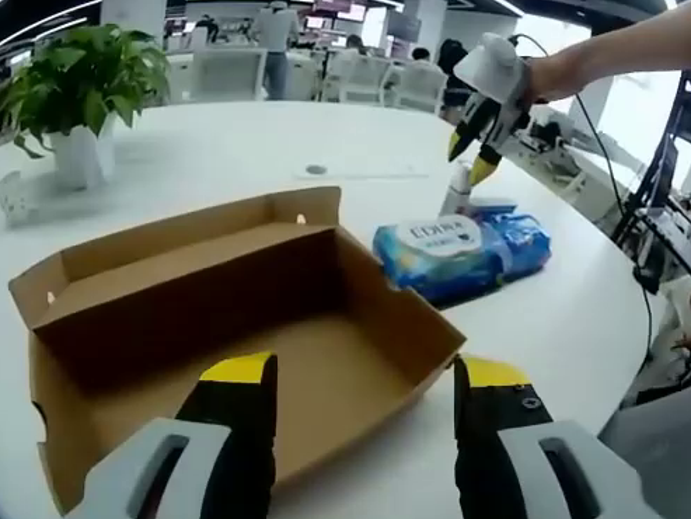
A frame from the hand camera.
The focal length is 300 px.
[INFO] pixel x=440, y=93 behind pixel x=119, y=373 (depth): 8.0ft
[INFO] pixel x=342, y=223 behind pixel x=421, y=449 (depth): 0.7ft
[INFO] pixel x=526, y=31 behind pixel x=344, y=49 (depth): 3.8ft
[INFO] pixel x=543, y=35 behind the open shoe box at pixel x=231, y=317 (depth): 10.4ft
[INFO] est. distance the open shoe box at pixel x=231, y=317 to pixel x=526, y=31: 21.8ft
